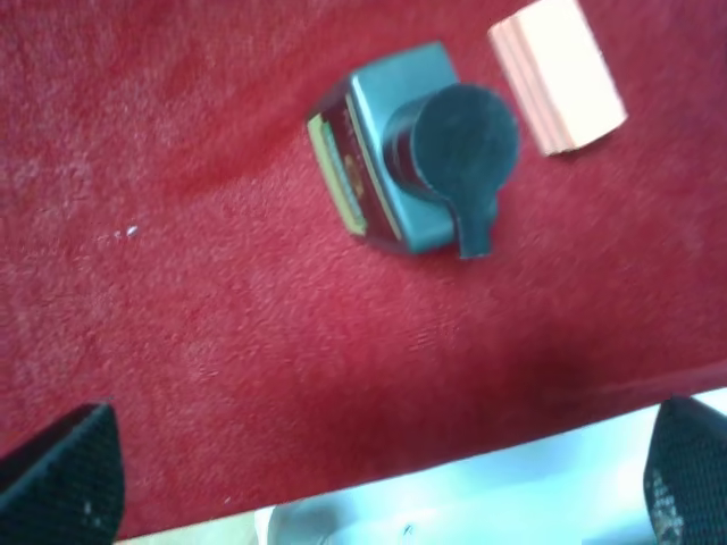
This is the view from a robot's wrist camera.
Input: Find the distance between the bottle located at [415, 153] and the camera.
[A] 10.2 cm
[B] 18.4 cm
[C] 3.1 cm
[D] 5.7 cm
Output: B
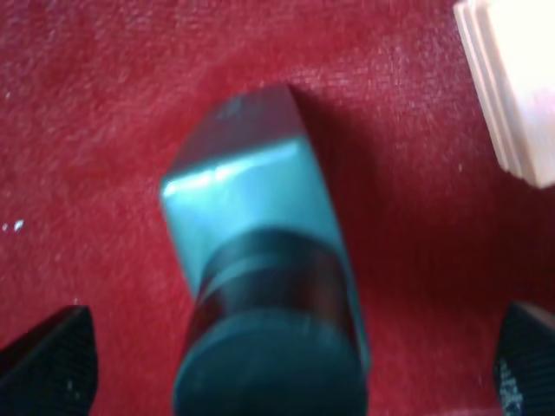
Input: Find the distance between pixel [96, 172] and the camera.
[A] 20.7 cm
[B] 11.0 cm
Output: A
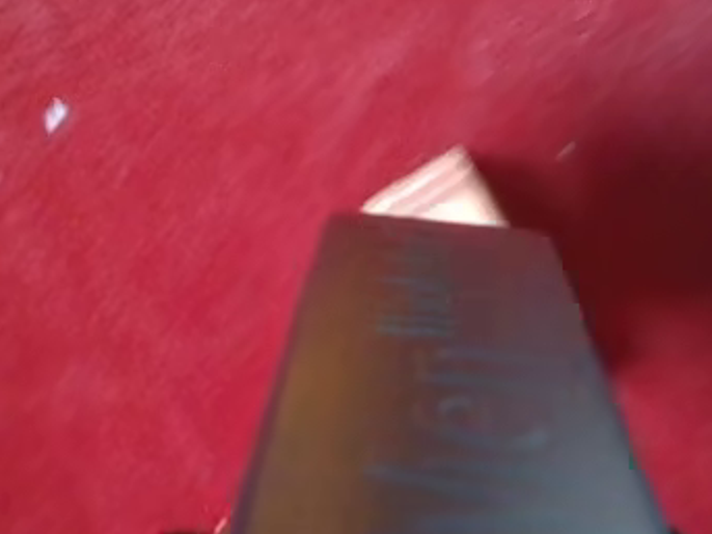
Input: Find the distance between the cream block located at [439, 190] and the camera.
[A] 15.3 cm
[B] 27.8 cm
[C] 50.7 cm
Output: B
